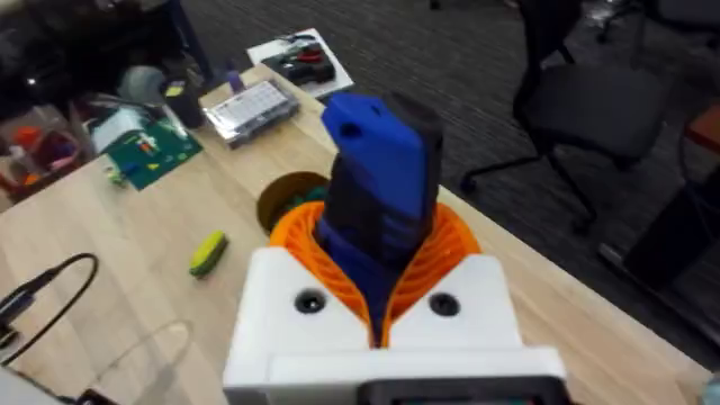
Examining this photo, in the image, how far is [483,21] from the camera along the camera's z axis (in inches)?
126.67

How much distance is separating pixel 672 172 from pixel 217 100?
81.79 inches

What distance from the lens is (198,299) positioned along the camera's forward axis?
75.3cm

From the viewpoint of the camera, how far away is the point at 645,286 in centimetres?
154.2

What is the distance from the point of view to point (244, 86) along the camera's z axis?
3.674ft

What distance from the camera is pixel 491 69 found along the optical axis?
282.1cm

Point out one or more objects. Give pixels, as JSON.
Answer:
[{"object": "blue screwdriver", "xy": [381, 159]}]

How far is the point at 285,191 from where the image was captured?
2.566ft

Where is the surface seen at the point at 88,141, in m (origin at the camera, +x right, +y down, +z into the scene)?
(-0.832, -0.168, 1.238)

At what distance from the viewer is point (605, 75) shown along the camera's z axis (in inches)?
64.22

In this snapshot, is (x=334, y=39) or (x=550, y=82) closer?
(x=550, y=82)

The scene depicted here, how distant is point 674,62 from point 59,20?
12.716 ft

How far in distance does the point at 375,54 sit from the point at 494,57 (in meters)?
0.853

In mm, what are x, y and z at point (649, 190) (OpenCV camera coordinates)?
(1337, -29, 1930)

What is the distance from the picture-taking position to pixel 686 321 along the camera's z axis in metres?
1.481

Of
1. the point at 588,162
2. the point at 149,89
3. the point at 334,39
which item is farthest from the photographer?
the point at 334,39

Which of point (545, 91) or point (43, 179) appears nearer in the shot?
point (43, 179)

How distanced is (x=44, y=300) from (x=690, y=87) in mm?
2929
